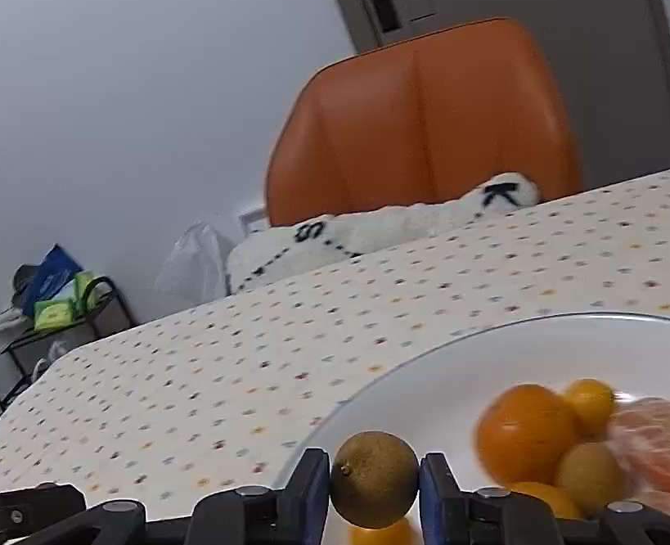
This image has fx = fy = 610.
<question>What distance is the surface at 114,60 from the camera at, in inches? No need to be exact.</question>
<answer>The camera is 67 in from the surface at 114,60.</answer>
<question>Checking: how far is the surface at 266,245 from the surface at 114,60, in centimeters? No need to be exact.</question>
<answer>I'd say 117 cm.</answer>
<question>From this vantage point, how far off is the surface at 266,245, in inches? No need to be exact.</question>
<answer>35 in from the camera.</answer>
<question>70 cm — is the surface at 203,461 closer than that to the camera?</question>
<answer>Yes.</answer>
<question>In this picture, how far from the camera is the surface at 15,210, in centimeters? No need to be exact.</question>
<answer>Close to 193 cm.</answer>
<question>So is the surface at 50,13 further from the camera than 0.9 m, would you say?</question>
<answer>Yes.</answer>
